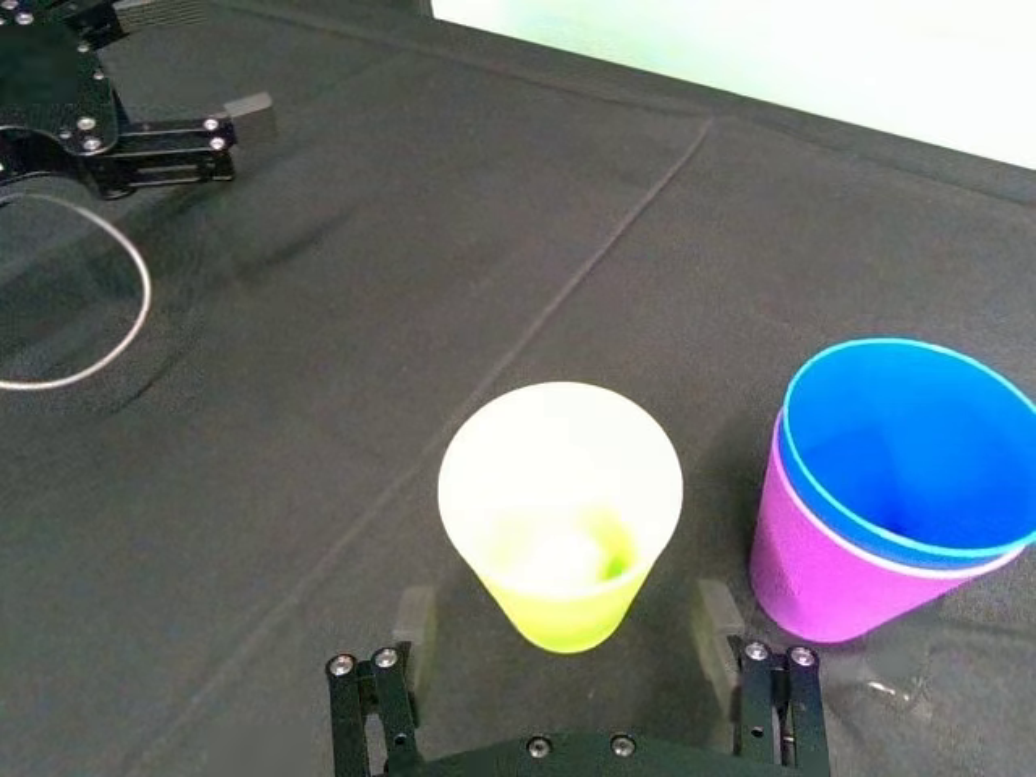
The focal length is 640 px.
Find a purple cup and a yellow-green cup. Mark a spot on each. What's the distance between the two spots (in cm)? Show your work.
Purple cup: pixel (826, 590), depth ≈ 17.4 cm
Yellow-green cup: pixel (559, 478), depth ≈ 21.2 cm
Offset in the image plane ≈ 7.6 cm
Depth offset = 21.2 − 17.4 = 3.8 cm
Total distance = √(offset in the image plane² + depth offset²) = √(7.6² + 3.8²) = 8.5 cm
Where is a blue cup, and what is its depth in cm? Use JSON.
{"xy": [908, 444], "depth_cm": 19.4}
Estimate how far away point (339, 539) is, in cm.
25.3
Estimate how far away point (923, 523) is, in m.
0.20
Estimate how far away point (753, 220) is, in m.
0.35
